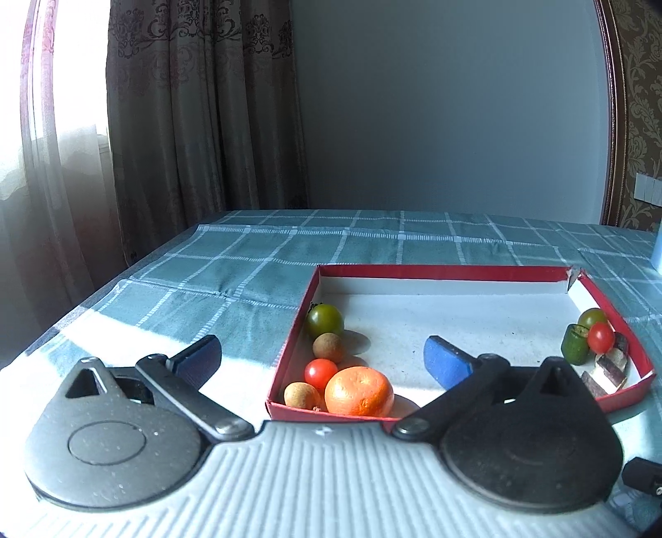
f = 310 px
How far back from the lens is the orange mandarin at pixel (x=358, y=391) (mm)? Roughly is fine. 176
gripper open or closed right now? open
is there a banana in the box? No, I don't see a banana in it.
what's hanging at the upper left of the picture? curtains
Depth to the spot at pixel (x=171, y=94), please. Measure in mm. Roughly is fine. 689
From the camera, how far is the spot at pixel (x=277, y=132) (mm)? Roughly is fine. 1116
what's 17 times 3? 51
